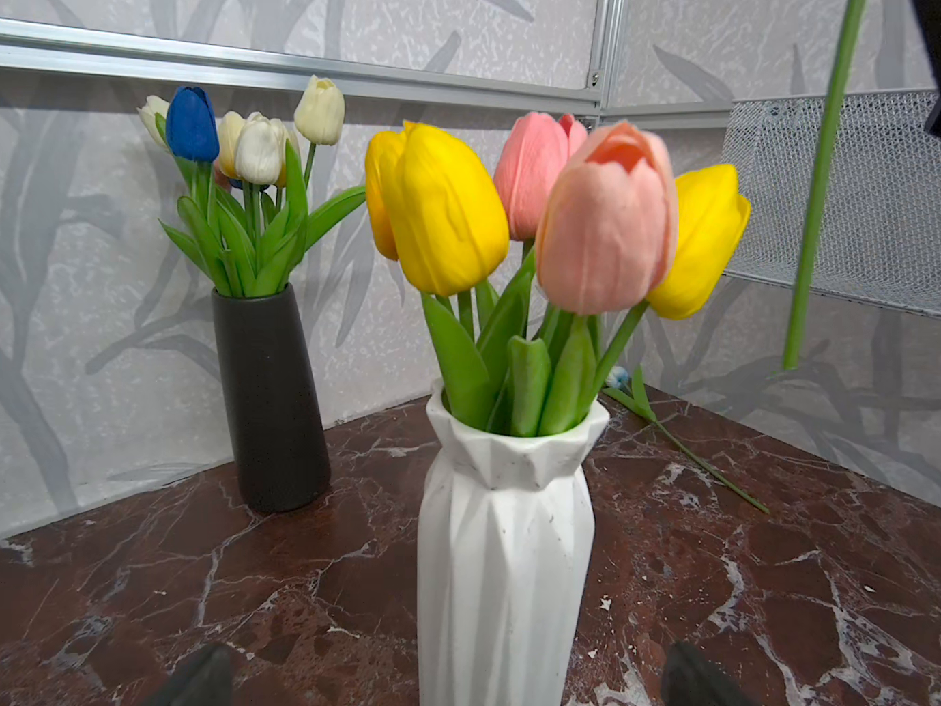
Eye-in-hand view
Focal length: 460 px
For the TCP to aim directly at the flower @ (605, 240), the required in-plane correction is 1.6in right and 2.8in up.
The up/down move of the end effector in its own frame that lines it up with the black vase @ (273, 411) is 4.4in down.
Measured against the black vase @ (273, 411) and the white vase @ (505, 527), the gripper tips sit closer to the white vase.
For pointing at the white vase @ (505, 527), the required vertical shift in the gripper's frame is down.
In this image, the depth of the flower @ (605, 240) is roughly 4.3in.
